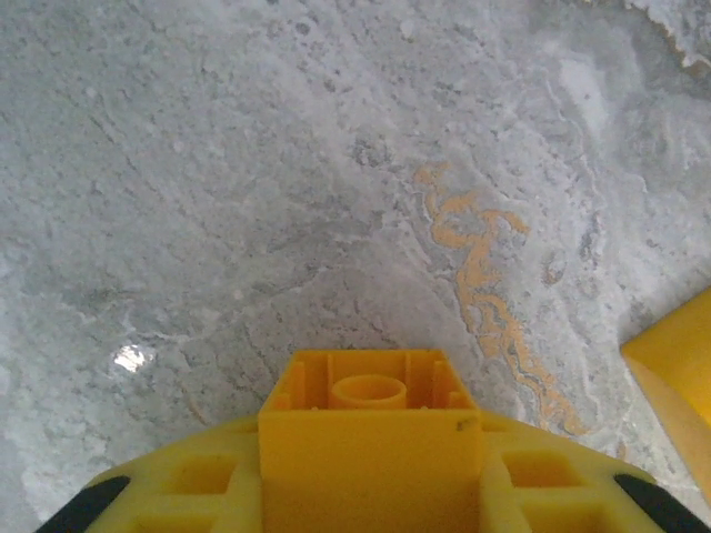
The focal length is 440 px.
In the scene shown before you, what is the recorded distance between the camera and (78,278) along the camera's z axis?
87 millimetres

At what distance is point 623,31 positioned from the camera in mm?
92

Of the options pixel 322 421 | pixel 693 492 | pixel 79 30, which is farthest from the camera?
pixel 693 492

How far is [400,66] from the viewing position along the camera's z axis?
88 mm

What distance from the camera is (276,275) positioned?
91 millimetres

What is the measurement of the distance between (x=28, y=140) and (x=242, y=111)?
42 millimetres

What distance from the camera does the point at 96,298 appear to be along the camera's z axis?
8.8 centimetres

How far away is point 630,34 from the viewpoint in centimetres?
9.2

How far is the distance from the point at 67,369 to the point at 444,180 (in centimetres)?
8.8

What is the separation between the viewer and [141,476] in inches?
2.49

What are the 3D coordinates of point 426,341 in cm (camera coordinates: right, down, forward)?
(1.4, 1.6, 9.5)

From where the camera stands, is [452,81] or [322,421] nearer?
[322,421]

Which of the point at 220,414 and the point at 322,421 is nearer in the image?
the point at 322,421

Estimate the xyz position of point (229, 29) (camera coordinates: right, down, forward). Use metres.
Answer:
(-0.026, -0.047, 0.085)

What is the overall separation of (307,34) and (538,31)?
4.8 centimetres

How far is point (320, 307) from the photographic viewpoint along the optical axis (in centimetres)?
9.2

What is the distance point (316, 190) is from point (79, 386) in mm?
64
